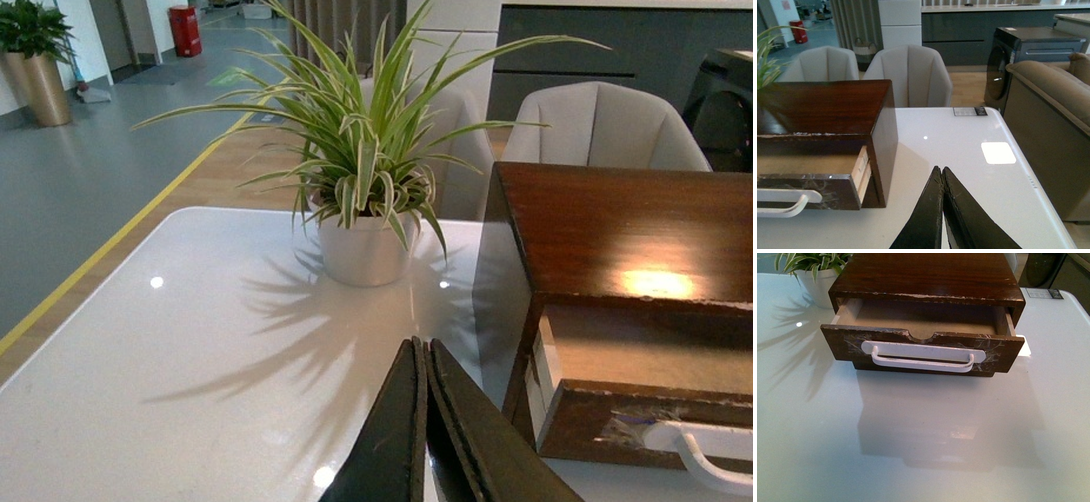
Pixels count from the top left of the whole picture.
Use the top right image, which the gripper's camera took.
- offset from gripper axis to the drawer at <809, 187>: 0.173 metres to the left; 0.156 metres down.
